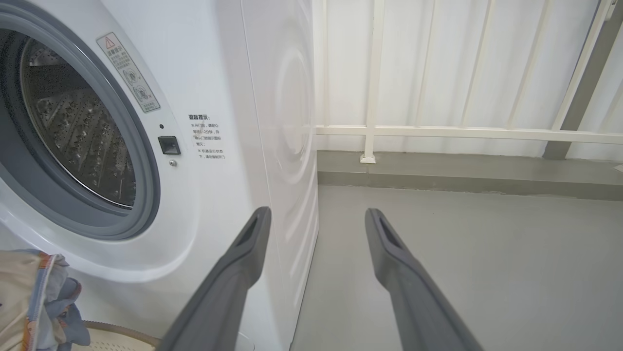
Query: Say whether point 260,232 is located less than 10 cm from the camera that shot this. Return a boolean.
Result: True
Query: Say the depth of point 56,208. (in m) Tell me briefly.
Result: The range from the camera to point 56,208 is 0.370 m.
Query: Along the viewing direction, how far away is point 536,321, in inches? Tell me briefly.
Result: The depth of point 536,321 is 19.2 in.
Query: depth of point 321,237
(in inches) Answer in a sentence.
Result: From the viewpoint of this photo, point 321,237 is 30.7 in away.
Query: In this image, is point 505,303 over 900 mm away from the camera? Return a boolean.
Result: False
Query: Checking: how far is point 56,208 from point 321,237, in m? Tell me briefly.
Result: The distance of point 56,208 from point 321,237 is about 0.628 m.
